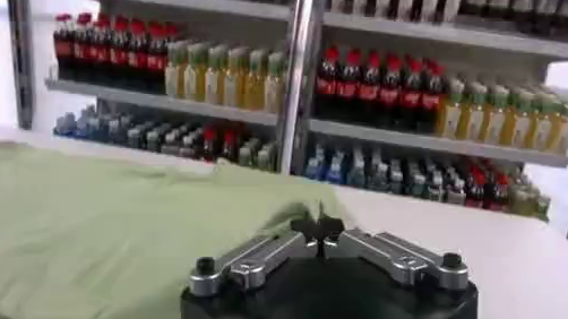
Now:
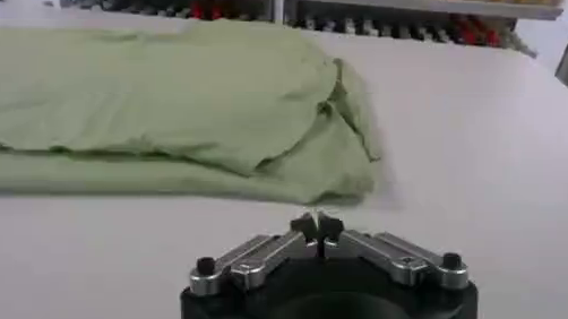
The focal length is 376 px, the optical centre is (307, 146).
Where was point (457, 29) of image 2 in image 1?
[466, 168]
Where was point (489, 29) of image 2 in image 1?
[498, 169]
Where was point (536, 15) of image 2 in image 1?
[546, 161]
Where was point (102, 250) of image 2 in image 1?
out of view
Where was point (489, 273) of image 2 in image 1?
out of view
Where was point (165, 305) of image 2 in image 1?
out of view
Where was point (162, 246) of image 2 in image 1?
out of view
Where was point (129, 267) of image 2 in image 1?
out of view
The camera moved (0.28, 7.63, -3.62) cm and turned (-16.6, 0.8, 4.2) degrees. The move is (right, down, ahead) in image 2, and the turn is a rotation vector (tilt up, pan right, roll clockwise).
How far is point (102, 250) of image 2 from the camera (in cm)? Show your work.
Same point in image 1: out of view, so can't triangulate
Estimated depth ~ 22.8 cm
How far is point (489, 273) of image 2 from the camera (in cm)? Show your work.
Same point in image 1: out of view, so can't triangulate
Estimated depth ~ 23.6 cm
